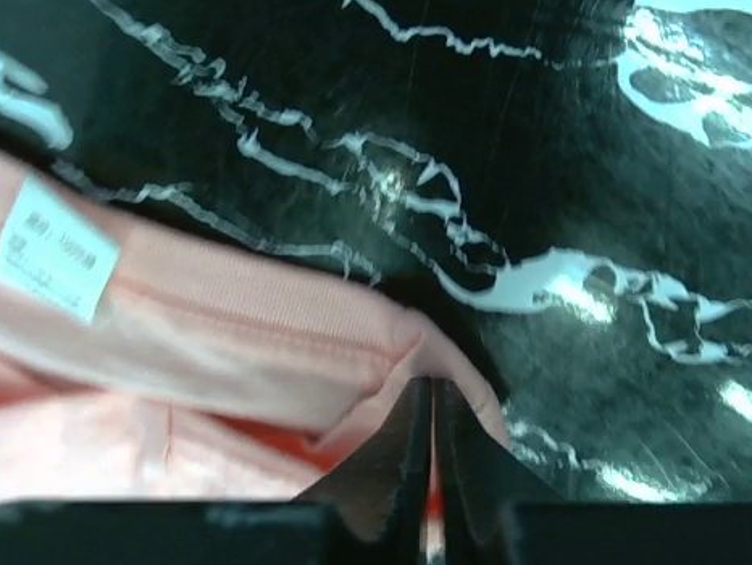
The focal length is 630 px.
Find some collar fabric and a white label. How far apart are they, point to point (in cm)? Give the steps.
Collar fabric: at (207, 323), depth ≈ 14.8 cm
White label: at (58, 251), depth ≈ 13.1 cm
Offset across the image ≈ 2.9 cm
Depth offset = 14.8 - 13.1 = 1.7 cm
Distance = √(offset across the image² + depth offset²) = √(2.9² + 1.7²) = 3.4 cm
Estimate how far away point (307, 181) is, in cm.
13.1
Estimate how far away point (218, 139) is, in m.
0.13
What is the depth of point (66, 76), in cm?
12.3
